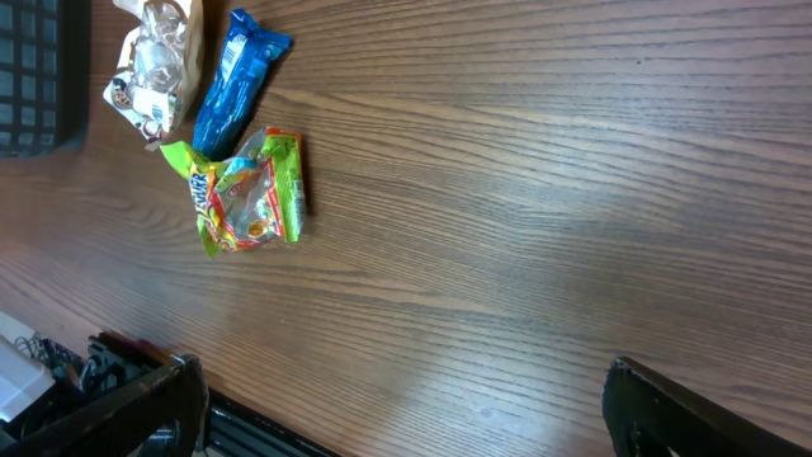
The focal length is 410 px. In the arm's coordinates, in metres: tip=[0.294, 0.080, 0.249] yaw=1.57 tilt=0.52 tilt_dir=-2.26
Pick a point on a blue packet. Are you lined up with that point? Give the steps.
Blue packet: at (255, 45)
Spot straight below the gripper: (534, 239)
Gap right in the image ≈ -0.258 m
Gap up in the image ≈ 0.176 m
Image right, in the arm's axes = (cos(yaw), sin(yaw)) = (cos(1.57), sin(1.57)) = (0.001, 1.000)
Image up, in the arm's axes = (-sin(yaw), cos(yaw)) = (-1.000, 0.001)
Move = gap right × image right + gap up × image up = -0.258 × (0.001, 1.000) + 0.176 × (-1.000, 0.001) = (-0.176, -0.258) m
Target = tip + move = (0.294, 0.080) + (-0.176, -0.258) = (0.118, -0.178) m
Length of the move = √((-0.176)² + (-0.258)²) = 0.312 m
Lined up (within 0.02 m)? 0.312 ≥ 0.02, so no
